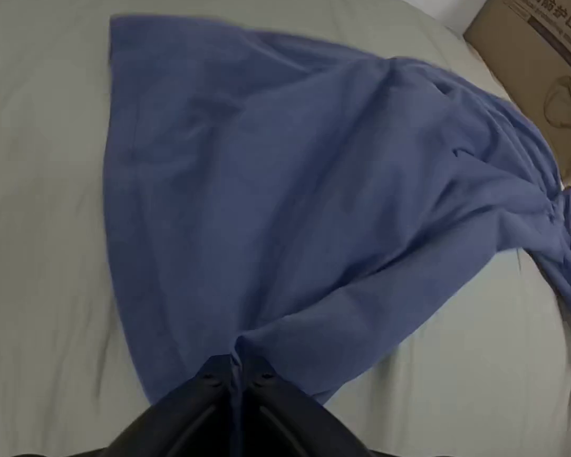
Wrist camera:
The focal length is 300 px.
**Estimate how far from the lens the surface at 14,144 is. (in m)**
approx. 0.120 meters

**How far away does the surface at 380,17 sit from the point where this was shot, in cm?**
approx. 43.3 centimeters

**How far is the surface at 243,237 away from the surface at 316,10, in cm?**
approx. 34.5 centimeters

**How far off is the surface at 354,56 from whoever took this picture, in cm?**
approx. 28.0 centimeters

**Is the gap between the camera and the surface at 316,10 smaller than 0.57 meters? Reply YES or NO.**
YES

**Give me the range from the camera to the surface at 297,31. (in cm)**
approx. 27.7 centimeters

